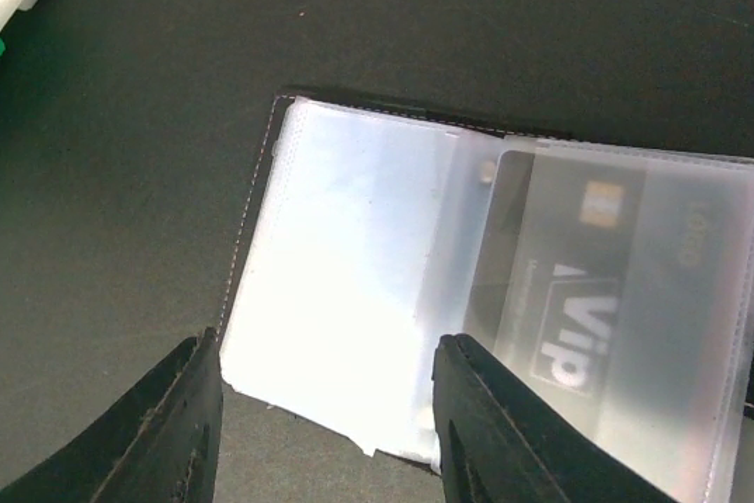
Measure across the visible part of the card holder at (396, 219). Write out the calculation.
Real size ~ 14.6 cm
Edges: (234, 254), (751, 340)
Apparent size = sqrt((751 - 234)**2 + (340 - 254)**2) = 524 px
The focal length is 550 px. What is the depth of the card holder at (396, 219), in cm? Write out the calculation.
Distance from the camera = focal length * real size / apparent size = 550 * 14.6 / 524 = 15.3 cm
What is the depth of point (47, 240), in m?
0.237
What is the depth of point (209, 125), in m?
0.210
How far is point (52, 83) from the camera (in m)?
0.252
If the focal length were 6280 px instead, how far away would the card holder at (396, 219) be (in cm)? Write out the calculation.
Distance from the camera = focal length * real size / apparent size = 6280 * 14.6 / 524 = 175.0 cm
